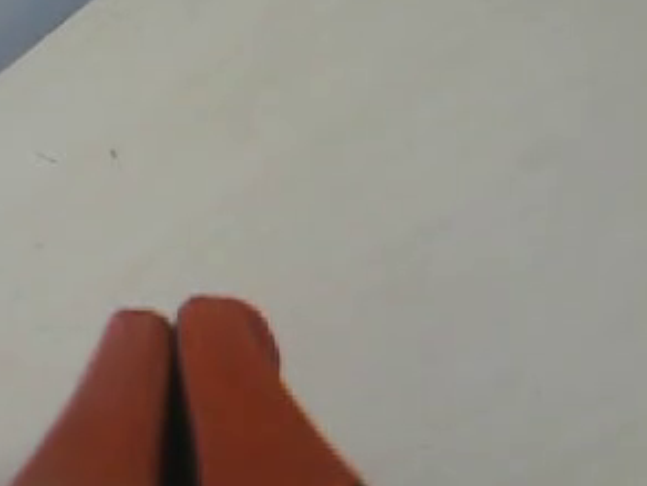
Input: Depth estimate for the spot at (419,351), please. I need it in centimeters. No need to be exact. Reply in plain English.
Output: The z-distance from the camera to the spot at (419,351) is 35 centimeters.
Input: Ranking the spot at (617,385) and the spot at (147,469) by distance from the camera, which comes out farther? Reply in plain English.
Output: Comparing how far the spot at (617,385) and the spot at (147,469) are from the camera, the farther is the spot at (617,385).
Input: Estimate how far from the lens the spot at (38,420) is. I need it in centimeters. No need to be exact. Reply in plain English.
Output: Measured from the camera, the spot at (38,420) is 42 centimeters away.
